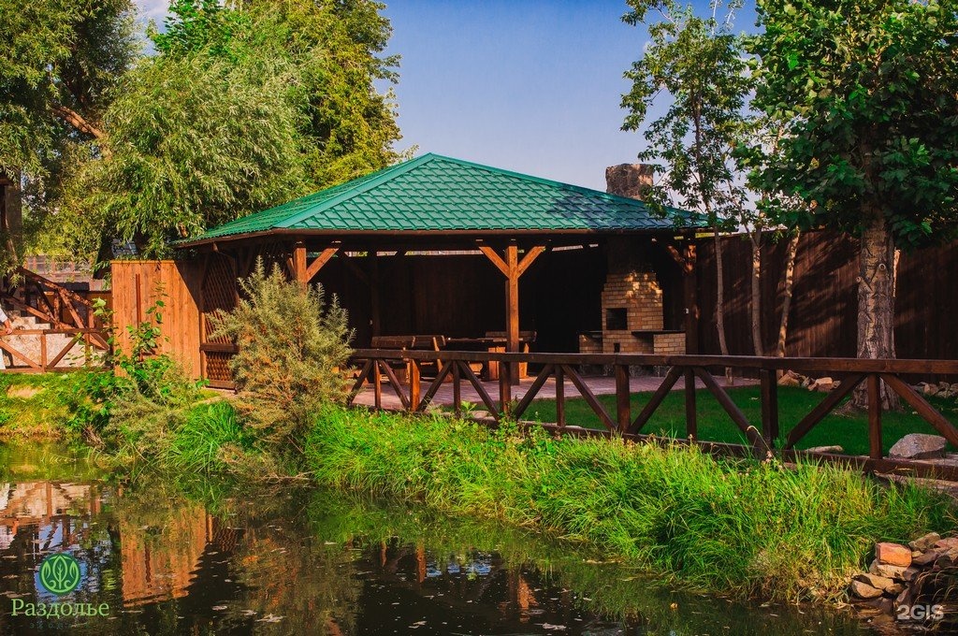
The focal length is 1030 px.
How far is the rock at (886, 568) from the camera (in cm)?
659.0
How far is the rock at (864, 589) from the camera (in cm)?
662.5
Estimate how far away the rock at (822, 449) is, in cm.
870.3
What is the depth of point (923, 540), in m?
6.562
